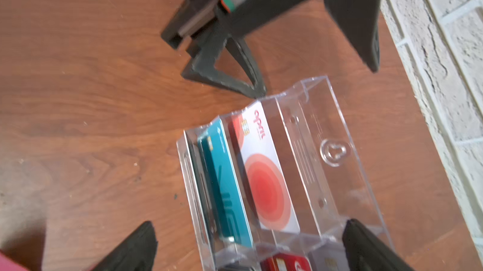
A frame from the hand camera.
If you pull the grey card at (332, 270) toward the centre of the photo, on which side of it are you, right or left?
left

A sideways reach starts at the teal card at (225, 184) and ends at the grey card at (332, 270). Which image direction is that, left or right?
right

